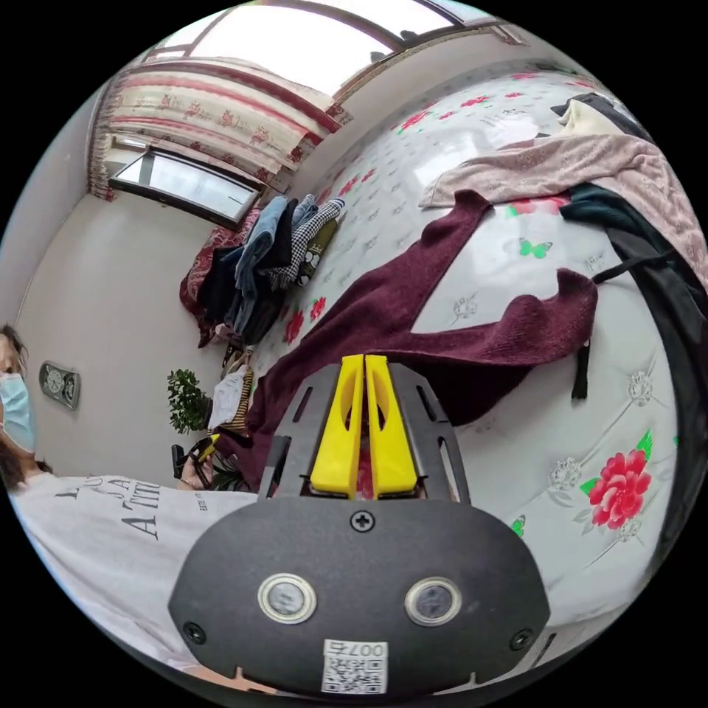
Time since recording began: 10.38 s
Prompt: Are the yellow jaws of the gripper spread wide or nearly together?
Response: The yellow jaws are nearly together, with only a narrow gap between them.

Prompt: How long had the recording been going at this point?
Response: 10.38 s

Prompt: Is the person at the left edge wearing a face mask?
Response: Yes, a light blue one.

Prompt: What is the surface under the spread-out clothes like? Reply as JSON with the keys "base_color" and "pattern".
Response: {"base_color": "white", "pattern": "red flowers and green butterflies"}

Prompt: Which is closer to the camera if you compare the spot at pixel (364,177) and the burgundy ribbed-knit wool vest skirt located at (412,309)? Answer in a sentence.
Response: Between the spot at pixel (364,177) and the burgundy ribbed-knit wool vest skirt located at (412,309), the one more in the foreground is the burgundy ribbed-knit wool vest skirt located at (412,309).

